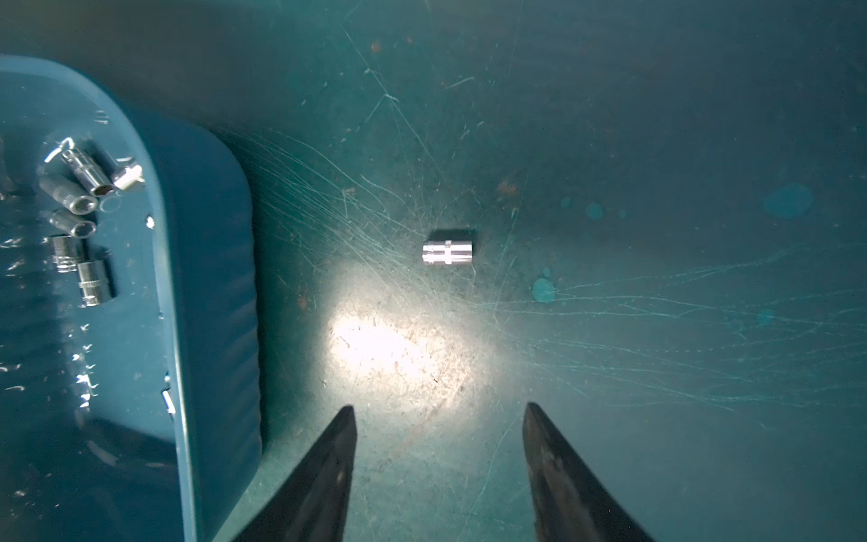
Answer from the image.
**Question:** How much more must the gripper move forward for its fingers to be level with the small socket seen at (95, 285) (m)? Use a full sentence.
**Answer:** The gripper's remaining advance to be level with the small socket seen at (95, 285) is 0.100m.

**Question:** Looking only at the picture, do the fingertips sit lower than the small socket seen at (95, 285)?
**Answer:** Yes.

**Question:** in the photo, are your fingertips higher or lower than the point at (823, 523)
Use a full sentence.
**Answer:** The fingertips are higher in the photo.

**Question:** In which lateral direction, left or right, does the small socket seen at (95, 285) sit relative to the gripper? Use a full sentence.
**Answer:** Relative to the gripper, the small socket seen at (95, 285) is on the left.

